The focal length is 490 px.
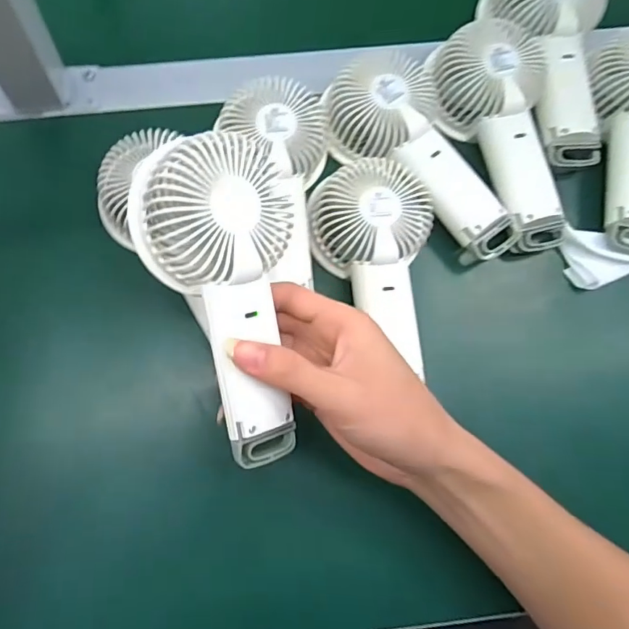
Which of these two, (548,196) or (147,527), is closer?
(147,527)

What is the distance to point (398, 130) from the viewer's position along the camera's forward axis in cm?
37.1

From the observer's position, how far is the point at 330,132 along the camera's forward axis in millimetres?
388

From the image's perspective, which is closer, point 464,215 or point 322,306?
point 322,306

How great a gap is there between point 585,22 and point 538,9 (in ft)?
0.12

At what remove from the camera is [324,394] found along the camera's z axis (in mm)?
255

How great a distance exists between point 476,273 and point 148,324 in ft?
0.86

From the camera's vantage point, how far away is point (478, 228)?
1.229 feet

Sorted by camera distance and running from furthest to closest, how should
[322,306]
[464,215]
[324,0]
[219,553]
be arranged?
[324,0] > [464,215] > [219,553] > [322,306]

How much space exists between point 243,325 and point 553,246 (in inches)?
10.38

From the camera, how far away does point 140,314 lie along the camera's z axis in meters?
0.37

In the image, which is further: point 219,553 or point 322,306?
point 219,553

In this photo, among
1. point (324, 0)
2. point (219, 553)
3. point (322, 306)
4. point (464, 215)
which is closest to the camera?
point (322, 306)

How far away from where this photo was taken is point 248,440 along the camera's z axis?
0.27 metres

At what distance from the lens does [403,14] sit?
1.44 metres

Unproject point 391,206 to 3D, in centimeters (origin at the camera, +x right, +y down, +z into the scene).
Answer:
(4.9, -7.5, 35.1)

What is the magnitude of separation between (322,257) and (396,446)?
16.2 centimetres

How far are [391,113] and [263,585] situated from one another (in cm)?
34.4

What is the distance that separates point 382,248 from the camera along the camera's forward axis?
0.35m

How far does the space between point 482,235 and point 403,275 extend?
0.220 ft

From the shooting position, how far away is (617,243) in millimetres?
409

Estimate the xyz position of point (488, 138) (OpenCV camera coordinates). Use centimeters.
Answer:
(12.7, -13.5, 40.1)

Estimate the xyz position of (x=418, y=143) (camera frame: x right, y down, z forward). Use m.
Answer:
(0.072, -0.127, 0.378)
